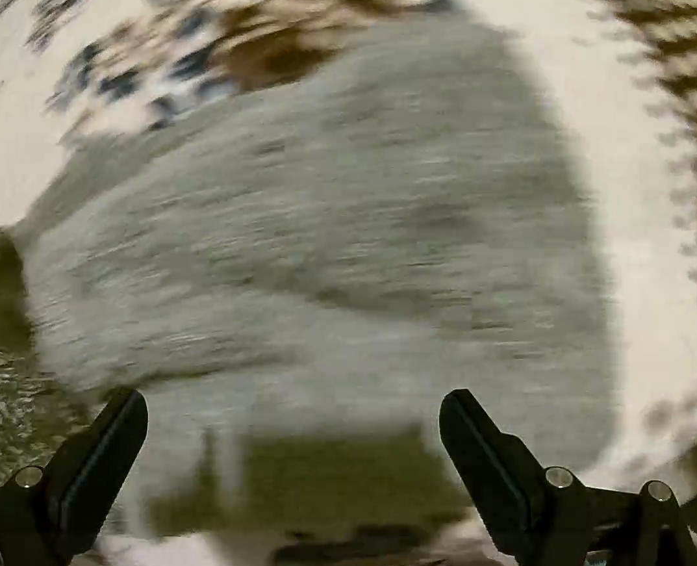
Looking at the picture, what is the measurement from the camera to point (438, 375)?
172 millimetres

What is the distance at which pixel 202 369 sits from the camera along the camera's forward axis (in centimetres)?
18.0

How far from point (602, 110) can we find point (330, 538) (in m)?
0.270

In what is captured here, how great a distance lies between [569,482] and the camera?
72 mm

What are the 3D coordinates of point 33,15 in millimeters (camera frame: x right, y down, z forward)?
(-365, -333, 288)

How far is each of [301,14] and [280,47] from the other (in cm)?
3.2

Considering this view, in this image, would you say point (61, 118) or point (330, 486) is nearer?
point (330, 486)

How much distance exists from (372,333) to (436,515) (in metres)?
0.094

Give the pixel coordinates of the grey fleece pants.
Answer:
(327, 245)

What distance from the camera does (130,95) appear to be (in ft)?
0.762

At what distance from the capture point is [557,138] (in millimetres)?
181

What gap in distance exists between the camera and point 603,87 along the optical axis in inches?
7.24

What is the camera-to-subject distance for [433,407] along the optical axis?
17.0 cm

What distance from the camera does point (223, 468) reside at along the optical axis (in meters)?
0.176

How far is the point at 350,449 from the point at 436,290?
0.081 metres

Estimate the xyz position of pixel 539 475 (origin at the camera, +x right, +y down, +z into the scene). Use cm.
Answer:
(4.4, 4.2, 7.5)

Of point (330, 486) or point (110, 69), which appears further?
point (110, 69)
